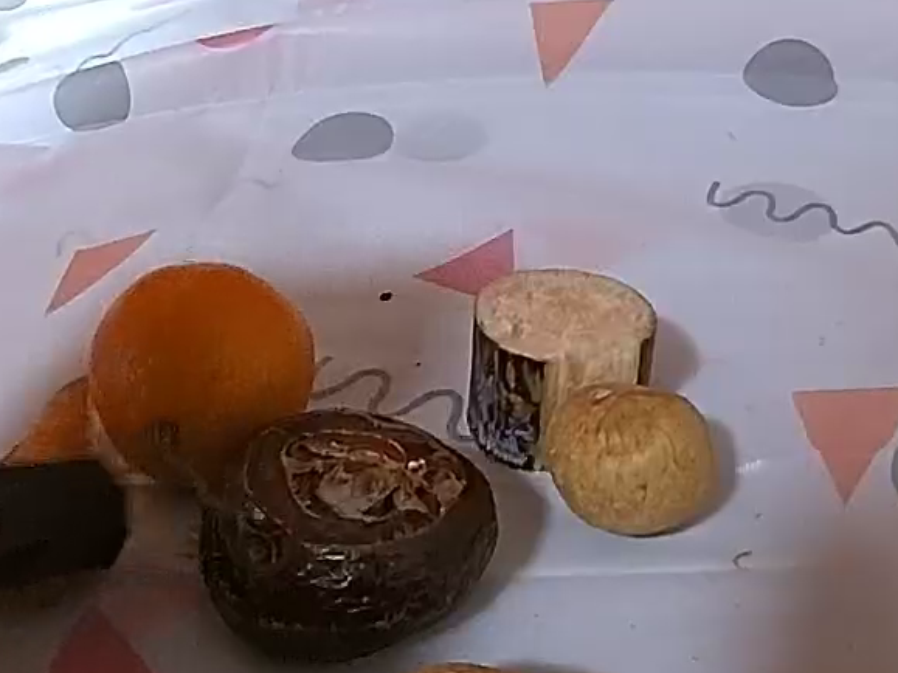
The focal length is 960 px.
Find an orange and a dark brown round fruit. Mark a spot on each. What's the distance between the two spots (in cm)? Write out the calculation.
Orange: pixel (199, 352), depth ≈ 15.2 cm
Dark brown round fruit: pixel (345, 534), depth ≈ 13.4 cm
Difference across the image ≈ 3.9 cm
Depth difference = 15.2 - 13.4 = 1.8 cm
Total distance = √(difference across the image² + depth difference²) = √(3.9² + 1.8²) = 4.3 cm
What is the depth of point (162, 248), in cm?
23.8
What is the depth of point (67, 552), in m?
0.13
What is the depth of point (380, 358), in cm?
19.7
